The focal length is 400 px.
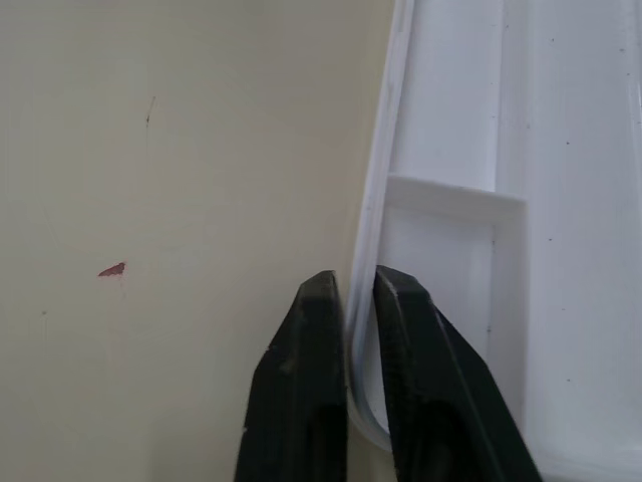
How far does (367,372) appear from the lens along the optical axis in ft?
0.293

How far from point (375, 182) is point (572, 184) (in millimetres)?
57

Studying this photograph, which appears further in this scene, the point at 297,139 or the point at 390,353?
the point at 297,139

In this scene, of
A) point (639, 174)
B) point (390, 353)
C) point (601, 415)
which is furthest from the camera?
point (639, 174)

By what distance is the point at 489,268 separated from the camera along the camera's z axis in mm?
105

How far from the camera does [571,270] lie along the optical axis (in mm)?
105

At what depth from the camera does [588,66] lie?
12.5cm

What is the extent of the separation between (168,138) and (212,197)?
0.084ft

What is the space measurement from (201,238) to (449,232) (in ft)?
0.225

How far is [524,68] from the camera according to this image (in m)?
0.124

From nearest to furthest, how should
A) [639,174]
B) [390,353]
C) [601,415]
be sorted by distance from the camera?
[390,353] → [601,415] → [639,174]

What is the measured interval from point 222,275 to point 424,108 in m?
0.076

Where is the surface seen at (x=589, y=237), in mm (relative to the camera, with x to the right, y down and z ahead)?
(75, -1, 107)

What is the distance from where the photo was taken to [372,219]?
105mm

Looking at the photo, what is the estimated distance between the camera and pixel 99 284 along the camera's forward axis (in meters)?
0.108

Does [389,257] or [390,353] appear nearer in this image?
[390,353]

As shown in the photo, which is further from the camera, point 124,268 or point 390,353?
point 124,268

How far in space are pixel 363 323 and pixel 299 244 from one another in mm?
28

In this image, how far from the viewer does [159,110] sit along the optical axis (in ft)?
0.408

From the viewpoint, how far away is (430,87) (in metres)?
0.119

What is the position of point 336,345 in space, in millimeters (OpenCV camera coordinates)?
(3, 18, 67)

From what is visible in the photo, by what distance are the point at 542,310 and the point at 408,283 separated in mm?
46

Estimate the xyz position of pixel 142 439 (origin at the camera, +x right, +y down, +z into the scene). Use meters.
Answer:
(-0.042, 0.048, 0.094)
